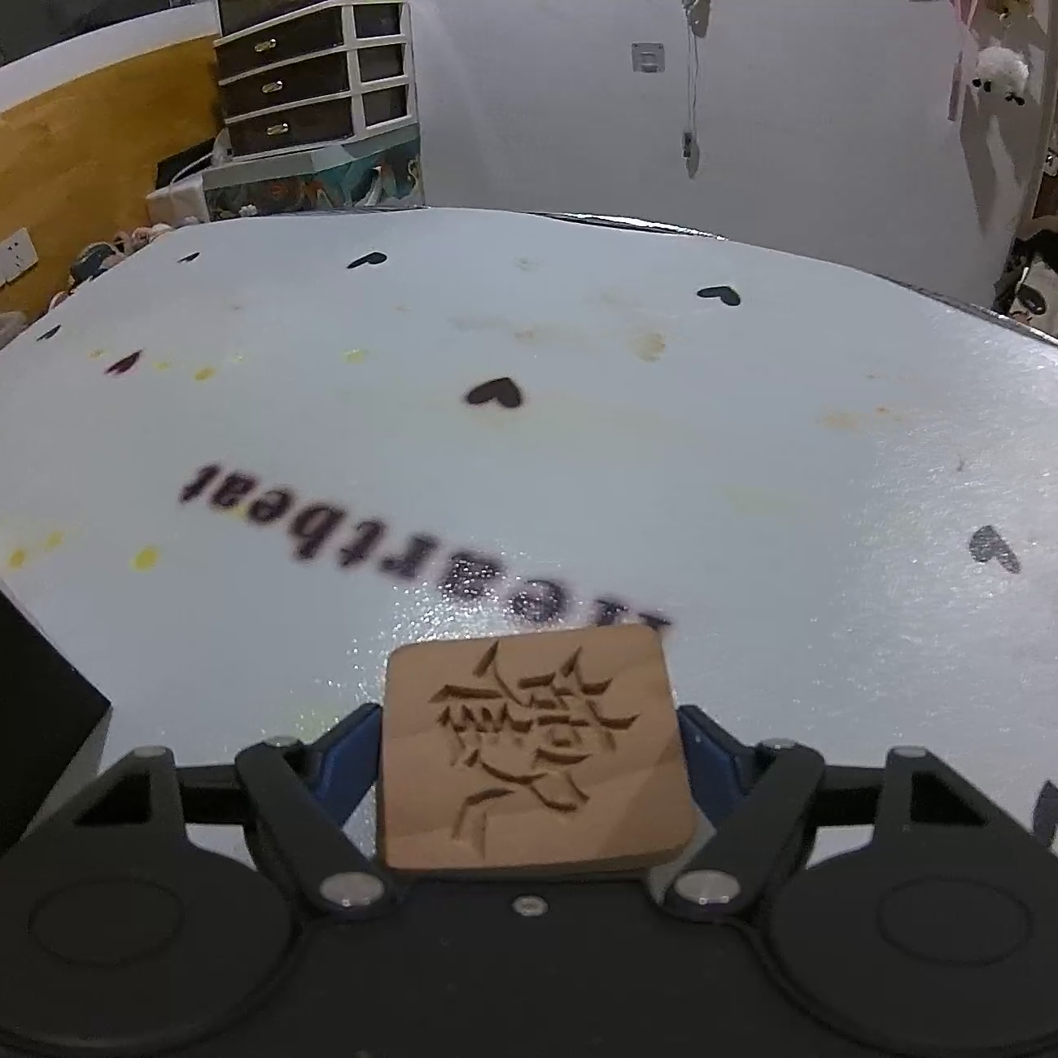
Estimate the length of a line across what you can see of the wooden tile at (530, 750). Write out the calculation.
Physical span ≈ 6.5 cm
Edges: (380, 754), (683, 746)
Apparent span = √((683 − 380)² + (754 − 746)²) = 303 px
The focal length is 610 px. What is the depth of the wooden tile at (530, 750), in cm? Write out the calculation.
Depth = focal length × physical span / apparent span = 610 × 6.5 / 303 = 13.1 cm
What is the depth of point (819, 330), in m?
0.309
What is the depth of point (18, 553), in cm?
22.7
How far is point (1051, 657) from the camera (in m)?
0.165
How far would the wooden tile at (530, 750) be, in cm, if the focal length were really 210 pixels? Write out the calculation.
Depth = focal length × physical span / apparent span = 210 × 6.5 / 303 = 4.5 cm
